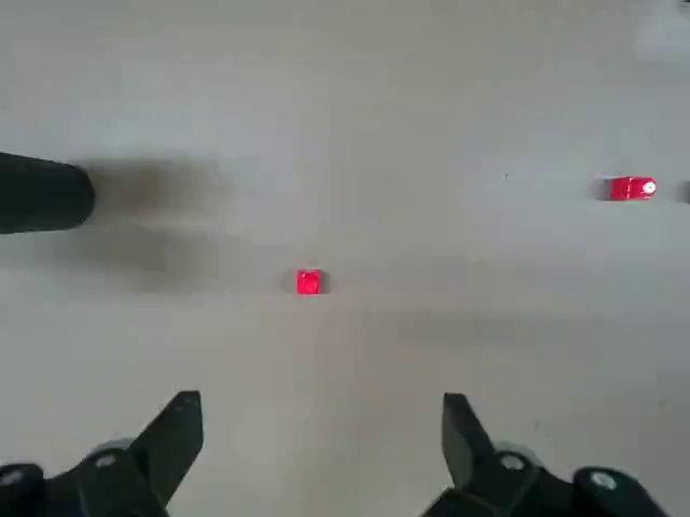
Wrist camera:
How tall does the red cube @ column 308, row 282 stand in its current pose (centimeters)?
3.4 centimeters
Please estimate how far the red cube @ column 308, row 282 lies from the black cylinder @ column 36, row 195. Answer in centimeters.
34.1 centimeters
